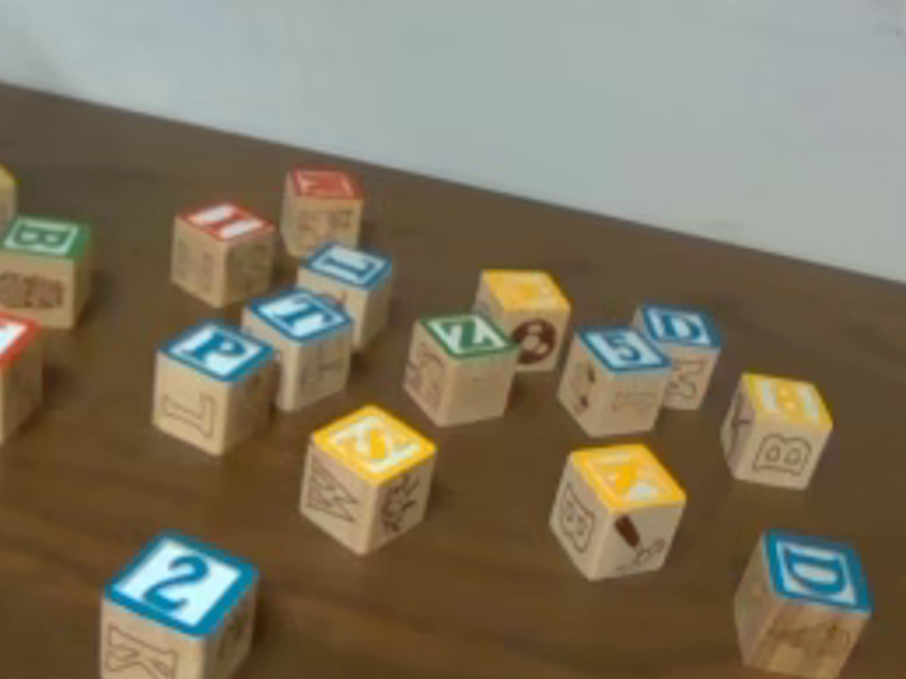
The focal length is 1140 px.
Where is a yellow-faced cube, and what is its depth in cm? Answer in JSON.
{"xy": [617, 519], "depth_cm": 35.6}
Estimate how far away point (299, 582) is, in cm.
34.0
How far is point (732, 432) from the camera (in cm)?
44.0
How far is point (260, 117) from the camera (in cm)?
60.8
